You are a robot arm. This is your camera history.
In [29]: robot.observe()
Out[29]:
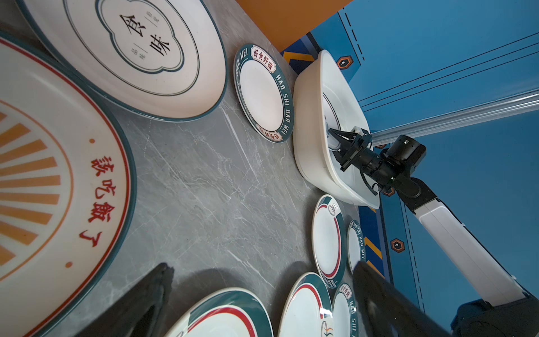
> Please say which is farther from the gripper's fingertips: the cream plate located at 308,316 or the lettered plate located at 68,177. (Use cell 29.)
The cream plate.
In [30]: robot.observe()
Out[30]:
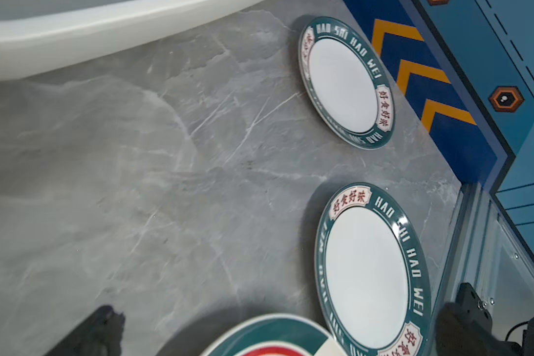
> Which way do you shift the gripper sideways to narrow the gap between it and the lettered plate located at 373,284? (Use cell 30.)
Right.
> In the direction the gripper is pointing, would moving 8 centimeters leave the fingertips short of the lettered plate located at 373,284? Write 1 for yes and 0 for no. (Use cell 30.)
1
